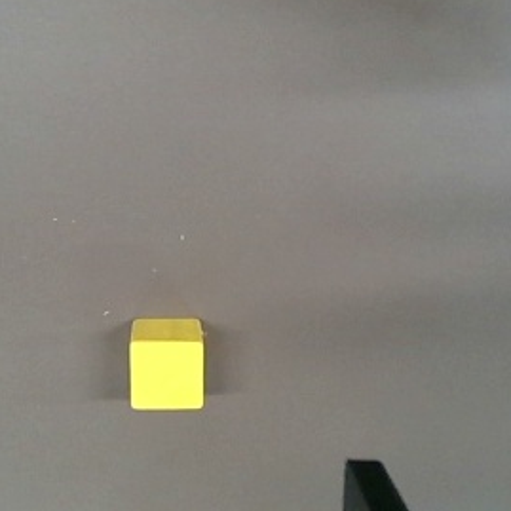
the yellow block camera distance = 49.5 centimeters
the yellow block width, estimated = 5.1 centimeters
